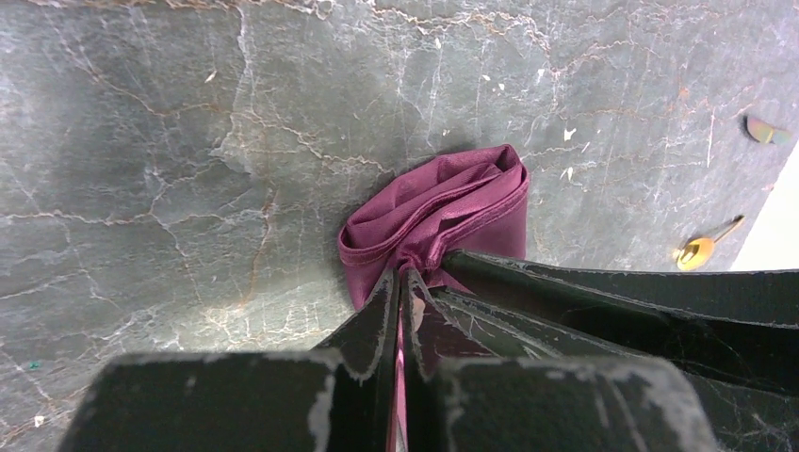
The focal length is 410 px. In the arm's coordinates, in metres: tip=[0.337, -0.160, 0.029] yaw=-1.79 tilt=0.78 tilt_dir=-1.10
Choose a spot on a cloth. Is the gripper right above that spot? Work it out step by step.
Cloth: at (450, 206)
Where the gripper would land: (400, 278)
Gap right in the picture ≈ 0.027 m
Gap up in the picture ≈ 0.020 m
Picture right, in the arm's axes = (cos(yaw), sin(yaw)) = (cos(-1.79), sin(-1.79)) = (-0.217, -0.976)
Picture up, in the arm's axes = (-sin(yaw), cos(yaw)) = (0.976, -0.217)
Move = gap right × picture right + gap up × picture up = 0.027 × (-0.217, -0.976) + 0.020 × (0.976, -0.217) = (0.014, -0.031) m
Target = tip + move = (0.337, -0.160) + (0.014, -0.031) = (0.351, -0.191) m
Length of the move = √(0.014² + (-0.031)²) = 0.034 m
Lined up (within 0.02 m)? 0.034 ≥ 0.02, so no
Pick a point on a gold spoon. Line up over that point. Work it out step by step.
Gold spoon: at (694, 253)
Where the gripper would land: (400, 278)
Gap right in the picture ≈ 0.415 m
Gap up in the picture ≈ -0.131 m (measured in the arm's xy plane; from this camera angle, the point appears above the landing spot)
Picture right, in the arm's axes = (cos(yaw), sin(yaw)) = (cos(-1.79), sin(-1.79)) = (-0.217, -0.976)
Picture up, in the arm's axes = (-sin(yaw), cos(yaw)) = (0.976, -0.217)
Move = gap right × picture right + gap up × picture up = 0.415 × (-0.217, -0.976) + (-0.131) × (0.976, -0.217) = (-0.218, -0.377) m
Target = tip + move = (0.337, -0.160) + (-0.218, -0.377) = (0.119, -0.537) m
Length of the move = √((-0.218)² + (-0.377)²) = 0.435 m
Lined up already (within 0.02 m)? 0.435 ≥ 0.02, so no
